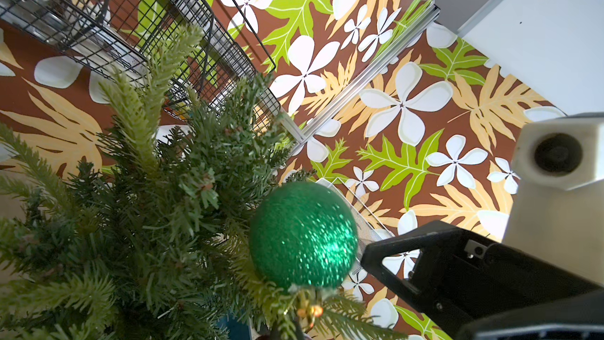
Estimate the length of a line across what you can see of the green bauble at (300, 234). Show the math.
Physical size ≈ 4.9 cm
Edge pixels: (249, 236), (356, 233)
Size in pixels = √((356 - 249)² + (236 - 233)²) = 107 px
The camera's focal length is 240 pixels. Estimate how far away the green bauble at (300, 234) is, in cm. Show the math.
Depth = focal length · physical size / size in pixels = 240 · 4.9 / 107 = 11.0 cm
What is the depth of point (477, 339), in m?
0.09
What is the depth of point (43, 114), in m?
0.37
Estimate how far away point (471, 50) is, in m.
0.71
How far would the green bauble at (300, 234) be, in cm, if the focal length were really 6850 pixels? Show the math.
Depth = focal length · physical size / size in pixels = 6850 · 4.9 / 107 = 313.7 cm
